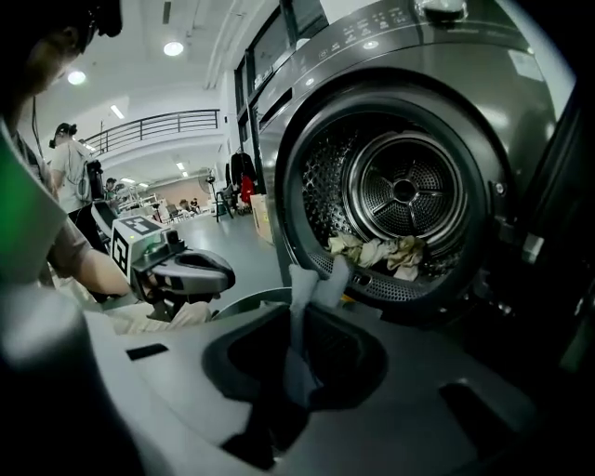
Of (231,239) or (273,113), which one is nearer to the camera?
(273,113)

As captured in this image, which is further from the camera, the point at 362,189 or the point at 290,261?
the point at 362,189

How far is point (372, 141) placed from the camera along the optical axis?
505 mm

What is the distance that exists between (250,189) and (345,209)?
2.688 m

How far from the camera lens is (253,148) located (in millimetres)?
2841

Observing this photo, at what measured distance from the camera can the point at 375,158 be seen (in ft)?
1.809

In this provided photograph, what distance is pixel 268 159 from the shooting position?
0.367m

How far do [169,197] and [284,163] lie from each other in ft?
20.897

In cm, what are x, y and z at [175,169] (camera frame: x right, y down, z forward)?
(-456.4, -247.6, 393.6)

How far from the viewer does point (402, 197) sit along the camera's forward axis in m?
0.516

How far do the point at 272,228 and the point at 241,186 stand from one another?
2.853m

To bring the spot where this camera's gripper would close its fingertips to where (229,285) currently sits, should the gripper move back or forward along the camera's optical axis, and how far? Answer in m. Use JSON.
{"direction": "forward", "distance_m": 0.052}

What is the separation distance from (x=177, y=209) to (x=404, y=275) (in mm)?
6574

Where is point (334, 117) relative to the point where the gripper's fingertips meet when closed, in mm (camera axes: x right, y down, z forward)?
(69, -255, 86)

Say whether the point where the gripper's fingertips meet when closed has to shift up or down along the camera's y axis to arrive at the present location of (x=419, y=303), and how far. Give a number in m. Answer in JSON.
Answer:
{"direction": "down", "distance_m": 0.065}

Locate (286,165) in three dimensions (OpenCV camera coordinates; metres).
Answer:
(-0.028, -0.177, 0.330)

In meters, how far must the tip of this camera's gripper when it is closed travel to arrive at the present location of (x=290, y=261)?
0.336

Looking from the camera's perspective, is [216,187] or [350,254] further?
[216,187]

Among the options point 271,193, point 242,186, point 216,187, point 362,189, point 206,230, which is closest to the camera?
point 271,193

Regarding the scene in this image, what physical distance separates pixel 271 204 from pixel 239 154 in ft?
10.007

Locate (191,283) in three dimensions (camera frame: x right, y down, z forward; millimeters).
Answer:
(-126, 56, 139)

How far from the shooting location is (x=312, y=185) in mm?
555

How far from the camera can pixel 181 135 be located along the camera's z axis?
2.959 metres

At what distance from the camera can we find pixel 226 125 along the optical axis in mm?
3128

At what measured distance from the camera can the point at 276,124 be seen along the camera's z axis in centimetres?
28.3

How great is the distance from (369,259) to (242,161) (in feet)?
10.529

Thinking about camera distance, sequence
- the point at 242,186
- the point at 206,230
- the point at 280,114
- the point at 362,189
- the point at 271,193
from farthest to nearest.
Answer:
the point at 242,186, the point at 206,230, the point at 362,189, the point at 271,193, the point at 280,114
